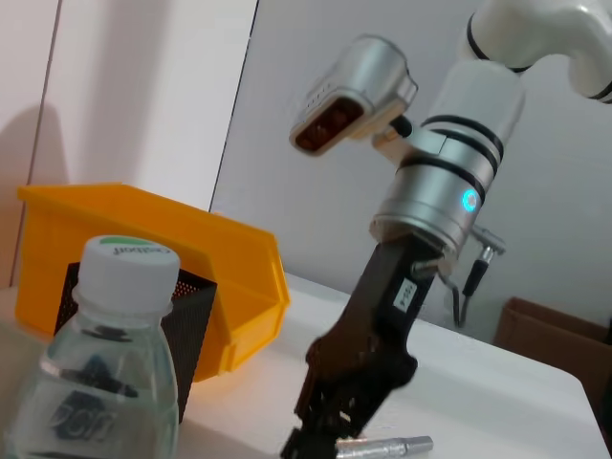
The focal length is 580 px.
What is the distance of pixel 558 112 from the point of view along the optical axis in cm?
257.7

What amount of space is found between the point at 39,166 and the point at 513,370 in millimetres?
595

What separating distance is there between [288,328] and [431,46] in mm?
467

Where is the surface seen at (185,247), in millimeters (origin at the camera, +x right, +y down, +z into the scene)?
(-86, 11, 438)

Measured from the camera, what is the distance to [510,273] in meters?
2.73

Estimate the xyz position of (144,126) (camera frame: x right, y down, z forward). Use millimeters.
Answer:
(-190, -130, 717)

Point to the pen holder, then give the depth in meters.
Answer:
(197, 315), 0.395 meters

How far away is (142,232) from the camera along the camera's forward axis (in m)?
0.45

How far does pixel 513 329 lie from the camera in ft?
8.35

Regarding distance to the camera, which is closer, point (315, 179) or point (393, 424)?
point (393, 424)

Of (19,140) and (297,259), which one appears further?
(297,259)

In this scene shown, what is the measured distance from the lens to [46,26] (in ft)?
1.74

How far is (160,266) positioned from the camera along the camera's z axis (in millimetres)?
191

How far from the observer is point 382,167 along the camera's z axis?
0.88m

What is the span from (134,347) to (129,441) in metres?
0.03

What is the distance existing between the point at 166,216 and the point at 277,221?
0.36 m

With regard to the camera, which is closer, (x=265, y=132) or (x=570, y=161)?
(x=265, y=132)

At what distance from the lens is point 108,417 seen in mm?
184
